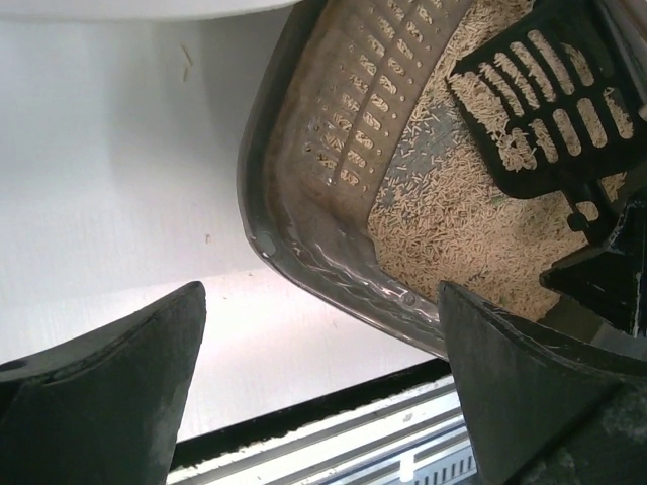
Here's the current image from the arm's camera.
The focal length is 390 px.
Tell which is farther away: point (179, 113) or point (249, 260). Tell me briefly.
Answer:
Probably point (249, 260).
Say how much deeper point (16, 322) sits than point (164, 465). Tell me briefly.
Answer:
Point (16, 322) is farther by 3.7 inches.
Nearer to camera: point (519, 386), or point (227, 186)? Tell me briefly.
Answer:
Point (519, 386) sits closer.
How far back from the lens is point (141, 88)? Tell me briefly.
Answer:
The depth is 8.2 inches.
